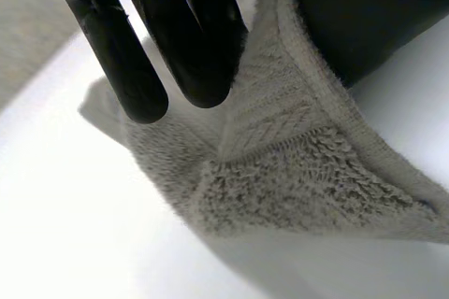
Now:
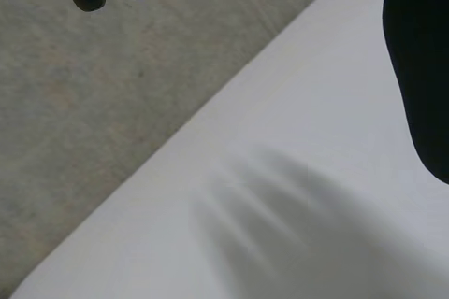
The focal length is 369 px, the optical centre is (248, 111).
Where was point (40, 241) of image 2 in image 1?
out of view
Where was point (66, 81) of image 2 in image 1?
out of view
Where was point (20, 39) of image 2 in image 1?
out of view
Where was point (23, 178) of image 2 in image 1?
out of view
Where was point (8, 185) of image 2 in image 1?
out of view
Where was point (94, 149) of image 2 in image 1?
[2, 47]
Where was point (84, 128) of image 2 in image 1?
out of view
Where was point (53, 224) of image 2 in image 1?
out of view
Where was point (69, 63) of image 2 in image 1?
out of view
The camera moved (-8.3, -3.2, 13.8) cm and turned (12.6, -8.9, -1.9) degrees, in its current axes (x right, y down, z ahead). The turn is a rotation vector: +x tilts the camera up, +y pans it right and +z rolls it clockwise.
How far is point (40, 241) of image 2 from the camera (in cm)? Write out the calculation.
In image 1: out of view, so can't triangulate
Estimated depth ≈ 51.1 cm
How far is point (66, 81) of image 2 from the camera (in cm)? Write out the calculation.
In image 1: out of view, so can't triangulate
Estimated depth ≈ 49.4 cm
